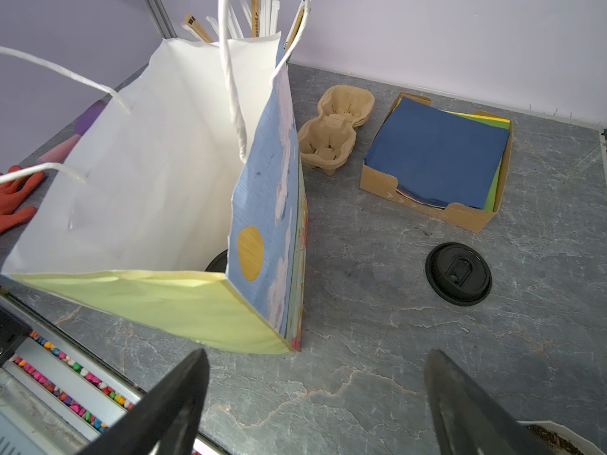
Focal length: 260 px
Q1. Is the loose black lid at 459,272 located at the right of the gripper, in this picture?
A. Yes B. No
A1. A. Yes

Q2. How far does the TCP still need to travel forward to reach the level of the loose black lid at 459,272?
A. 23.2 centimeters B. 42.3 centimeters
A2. A. 23.2 centimeters

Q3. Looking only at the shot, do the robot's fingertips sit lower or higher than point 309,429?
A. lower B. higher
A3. B. higher

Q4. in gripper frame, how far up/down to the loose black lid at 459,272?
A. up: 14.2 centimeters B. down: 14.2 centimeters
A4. B. down: 14.2 centimeters

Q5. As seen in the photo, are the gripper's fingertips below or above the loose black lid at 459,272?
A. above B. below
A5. B. below

